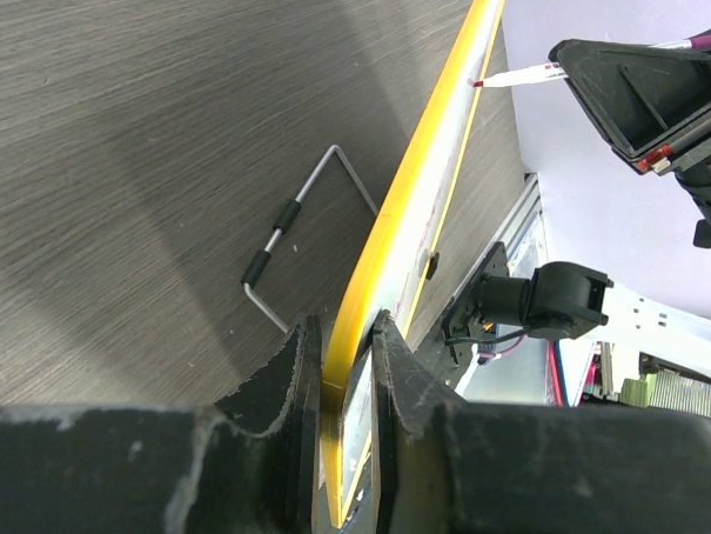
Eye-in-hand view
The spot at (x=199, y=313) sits 283 millimeters from the camera.
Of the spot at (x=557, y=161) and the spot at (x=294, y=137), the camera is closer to the spot at (x=294, y=137).
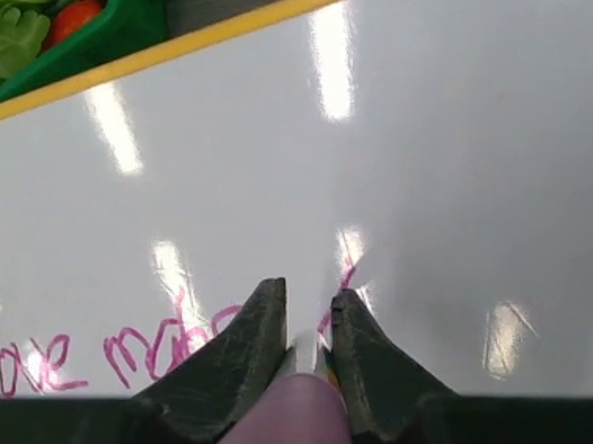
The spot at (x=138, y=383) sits 250 millimeters from the camera.
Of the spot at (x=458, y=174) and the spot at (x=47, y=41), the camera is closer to the spot at (x=458, y=174).
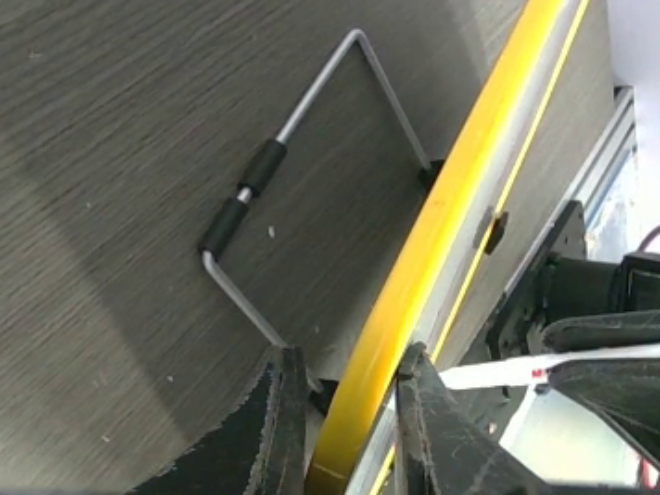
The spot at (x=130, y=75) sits 261 millimeters from the camera.
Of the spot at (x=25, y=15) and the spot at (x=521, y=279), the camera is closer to the spot at (x=25, y=15).
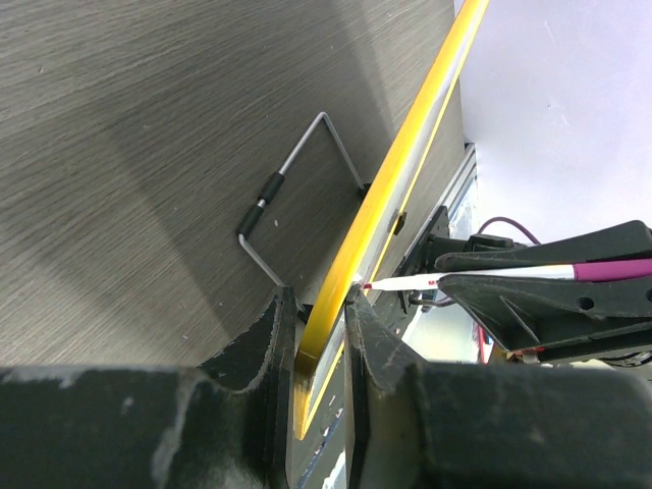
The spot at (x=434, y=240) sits 595 millimeters from the camera.
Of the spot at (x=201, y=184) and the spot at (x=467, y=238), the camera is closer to the spot at (x=201, y=184).
